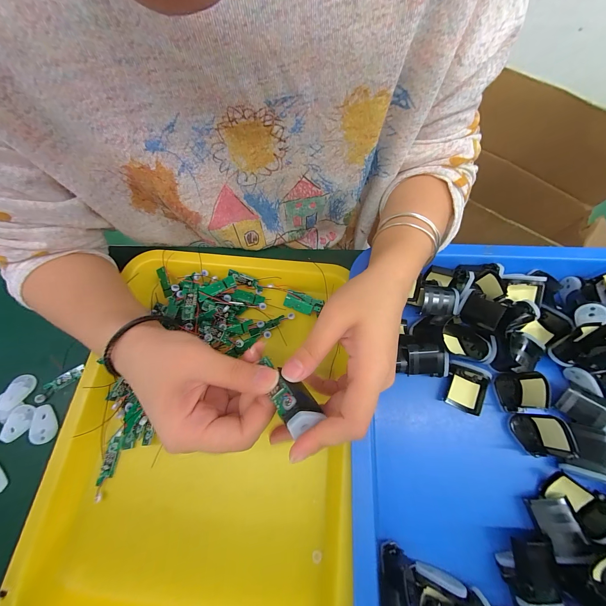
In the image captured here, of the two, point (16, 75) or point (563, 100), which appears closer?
point (16, 75)

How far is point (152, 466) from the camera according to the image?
9.66 inches

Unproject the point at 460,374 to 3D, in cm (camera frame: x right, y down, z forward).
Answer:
(15.7, 7.2, 26.2)

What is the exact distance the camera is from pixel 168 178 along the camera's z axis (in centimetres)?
21.9

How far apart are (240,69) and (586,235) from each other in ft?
3.36

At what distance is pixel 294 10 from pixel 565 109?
2.915ft

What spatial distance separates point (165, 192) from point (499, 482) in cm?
39.4

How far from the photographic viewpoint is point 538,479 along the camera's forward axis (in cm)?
23.7

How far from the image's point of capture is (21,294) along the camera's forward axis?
0.23 meters

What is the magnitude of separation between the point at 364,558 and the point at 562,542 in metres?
0.17

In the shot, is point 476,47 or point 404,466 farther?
point 404,466

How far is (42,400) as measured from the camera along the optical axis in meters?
0.27

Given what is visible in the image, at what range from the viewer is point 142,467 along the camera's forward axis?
24.5 cm

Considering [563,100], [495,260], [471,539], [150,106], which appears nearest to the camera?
[150,106]

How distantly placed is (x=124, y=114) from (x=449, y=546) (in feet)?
1.35

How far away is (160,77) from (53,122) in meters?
0.08

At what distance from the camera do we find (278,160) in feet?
0.76

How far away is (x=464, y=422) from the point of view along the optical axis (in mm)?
255

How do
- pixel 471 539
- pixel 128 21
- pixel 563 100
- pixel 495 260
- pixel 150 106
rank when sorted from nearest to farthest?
pixel 128 21 < pixel 150 106 < pixel 471 539 < pixel 495 260 < pixel 563 100

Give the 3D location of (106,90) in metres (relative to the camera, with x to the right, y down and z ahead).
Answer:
(-0.123, -0.134, 0.165)

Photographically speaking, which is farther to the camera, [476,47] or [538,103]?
[538,103]

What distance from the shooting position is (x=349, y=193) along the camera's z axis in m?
0.28

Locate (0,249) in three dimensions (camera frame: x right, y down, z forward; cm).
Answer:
(-24.9, -4.4, 21.6)
